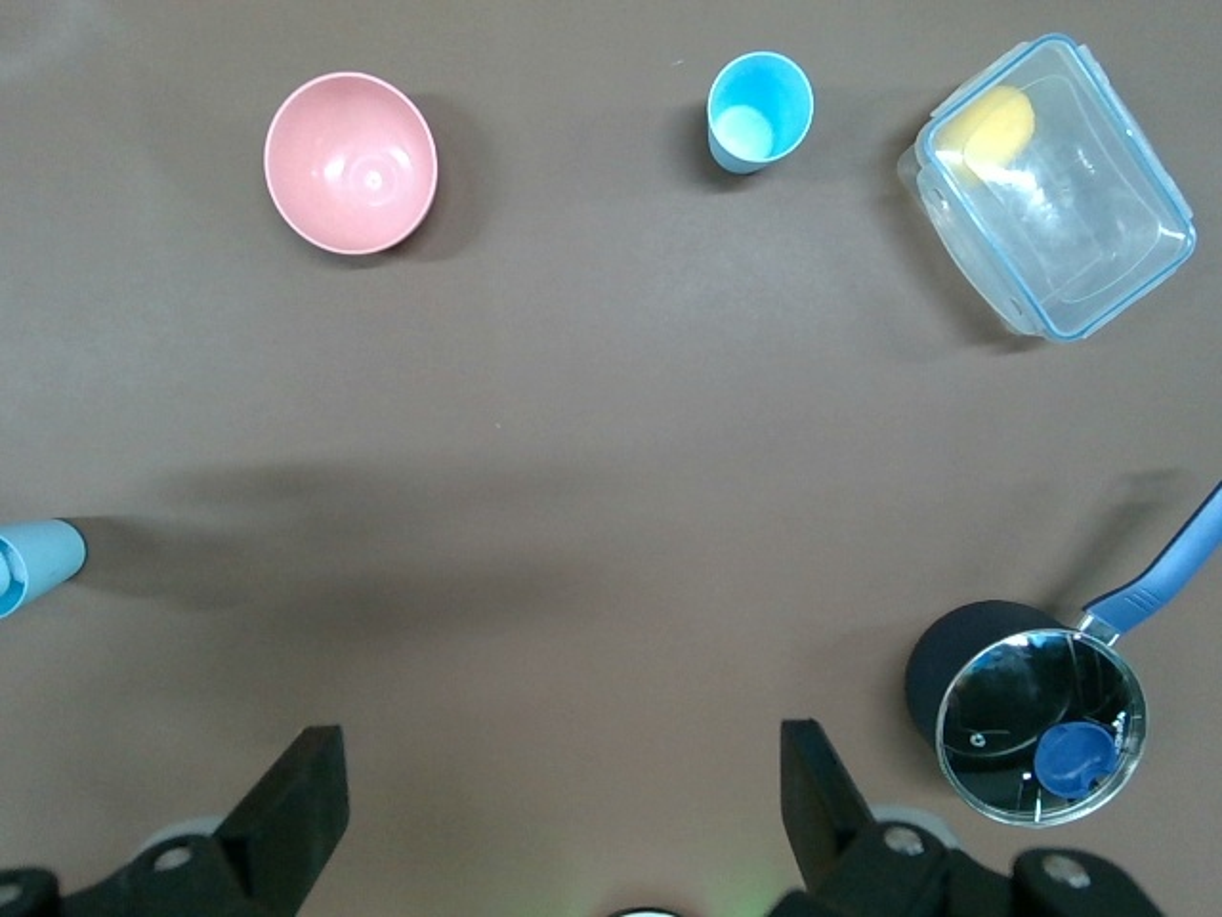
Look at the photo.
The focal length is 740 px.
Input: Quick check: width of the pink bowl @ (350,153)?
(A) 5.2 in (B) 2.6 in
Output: A
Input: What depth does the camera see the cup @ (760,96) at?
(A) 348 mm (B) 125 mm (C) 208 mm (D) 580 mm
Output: D
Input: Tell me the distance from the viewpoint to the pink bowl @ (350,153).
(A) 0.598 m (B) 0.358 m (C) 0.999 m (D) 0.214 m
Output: A
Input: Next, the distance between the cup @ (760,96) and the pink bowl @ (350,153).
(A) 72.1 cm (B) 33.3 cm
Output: B
